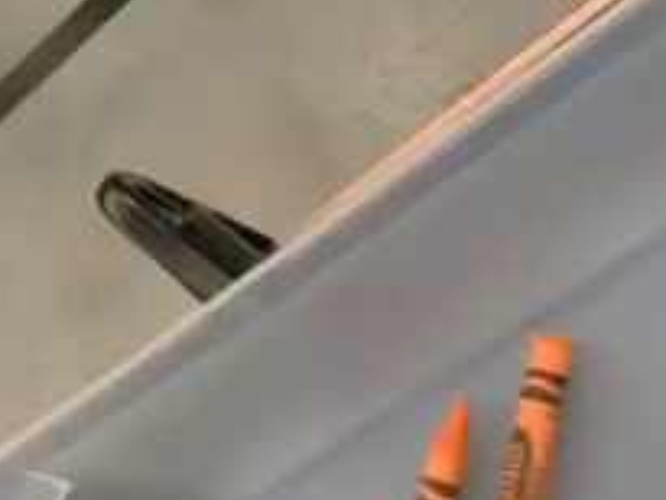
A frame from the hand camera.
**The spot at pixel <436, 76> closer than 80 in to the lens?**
Yes.

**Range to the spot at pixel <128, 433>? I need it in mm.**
Somewhere near 207 mm.

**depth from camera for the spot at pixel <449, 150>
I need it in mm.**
The spot at pixel <449, 150> sits about 171 mm away.

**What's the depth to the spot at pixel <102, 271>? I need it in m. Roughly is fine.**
Estimated at 1.57 m.

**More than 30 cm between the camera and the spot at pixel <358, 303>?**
No.

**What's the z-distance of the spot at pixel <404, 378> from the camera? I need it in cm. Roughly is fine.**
The depth is 23 cm.

